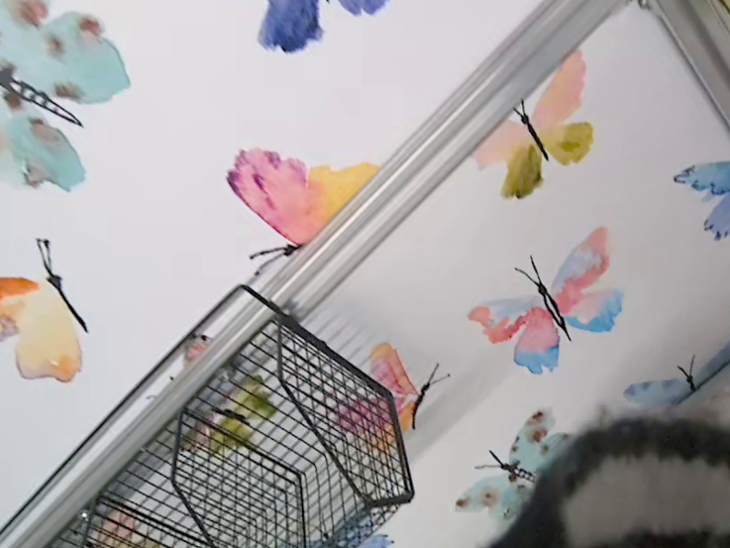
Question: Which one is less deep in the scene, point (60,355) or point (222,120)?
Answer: point (222,120)

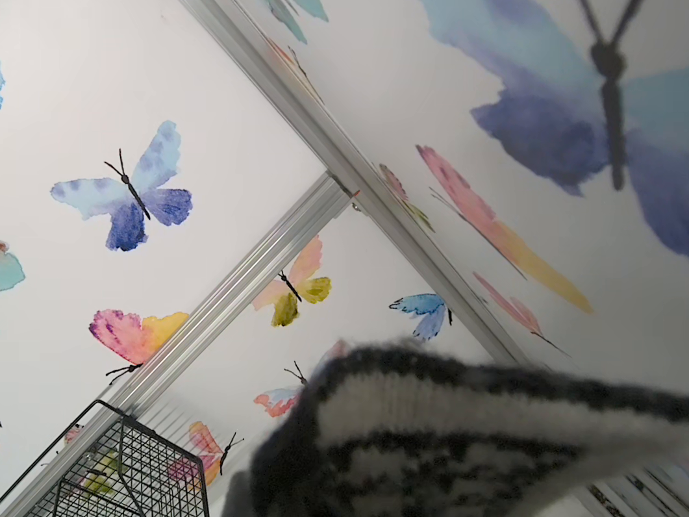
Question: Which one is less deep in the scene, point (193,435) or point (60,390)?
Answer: point (60,390)

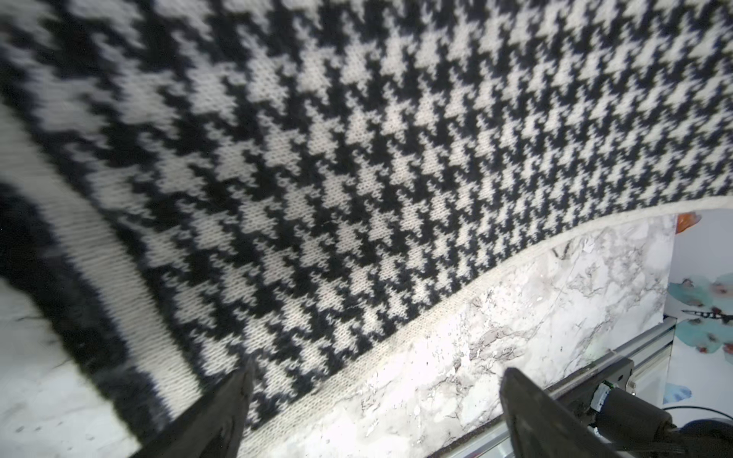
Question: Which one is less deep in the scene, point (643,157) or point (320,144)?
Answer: point (320,144)

